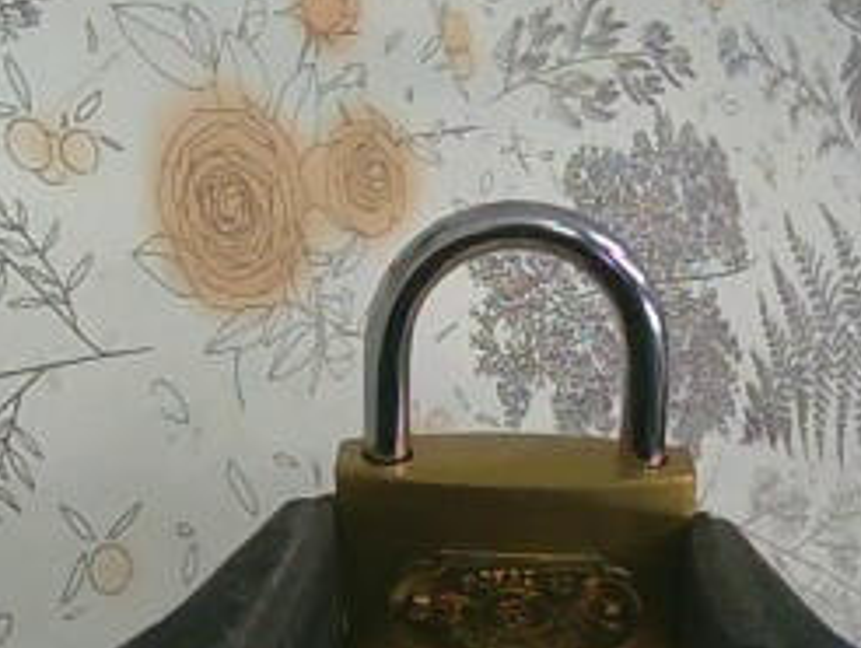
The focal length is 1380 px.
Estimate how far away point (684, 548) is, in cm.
13.7
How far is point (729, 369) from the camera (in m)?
0.452
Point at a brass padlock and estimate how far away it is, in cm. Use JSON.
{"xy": [509, 562], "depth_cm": 13.6}
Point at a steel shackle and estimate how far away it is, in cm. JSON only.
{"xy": [533, 229], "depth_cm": 13.1}
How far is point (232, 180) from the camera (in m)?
0.278
